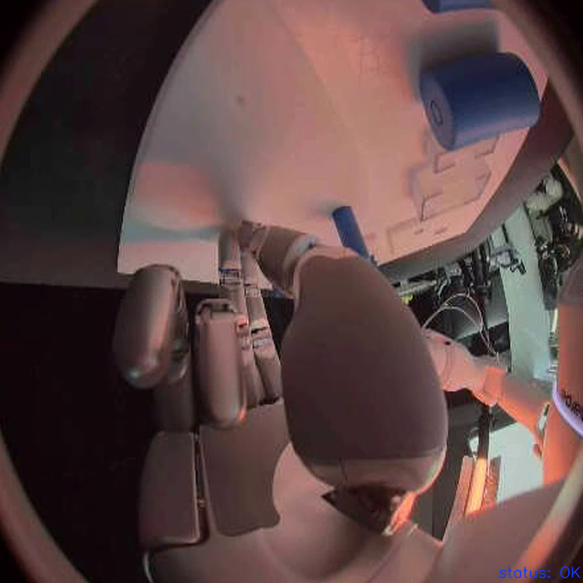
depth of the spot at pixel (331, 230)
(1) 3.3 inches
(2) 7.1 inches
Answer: (2) 7.1 inches
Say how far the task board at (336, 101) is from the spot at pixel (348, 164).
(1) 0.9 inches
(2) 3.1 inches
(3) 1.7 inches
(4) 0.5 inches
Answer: (3) 1.7 inches
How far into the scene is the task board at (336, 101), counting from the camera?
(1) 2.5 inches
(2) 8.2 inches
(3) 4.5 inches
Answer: (1) 2.5 inches
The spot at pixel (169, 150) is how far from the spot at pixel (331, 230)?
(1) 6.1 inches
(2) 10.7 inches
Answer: (1) 6.1 inches
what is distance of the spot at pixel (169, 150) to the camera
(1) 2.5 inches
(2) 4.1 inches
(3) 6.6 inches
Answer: (1) 2.5 inches
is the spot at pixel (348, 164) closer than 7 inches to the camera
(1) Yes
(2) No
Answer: (1) Yes
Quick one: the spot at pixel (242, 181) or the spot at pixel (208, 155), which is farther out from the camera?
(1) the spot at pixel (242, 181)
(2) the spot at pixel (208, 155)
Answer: (1) the spot at pixel (242, 181)
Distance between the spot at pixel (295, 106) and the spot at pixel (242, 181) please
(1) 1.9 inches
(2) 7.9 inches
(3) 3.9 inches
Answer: (1) 1.9 inches
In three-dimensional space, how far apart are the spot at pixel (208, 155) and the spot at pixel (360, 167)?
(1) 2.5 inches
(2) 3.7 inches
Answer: (2) 3.7 inches
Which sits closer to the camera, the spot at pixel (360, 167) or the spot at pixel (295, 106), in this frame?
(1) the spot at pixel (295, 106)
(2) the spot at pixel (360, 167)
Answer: (1) the spot at pixel (295, 106)
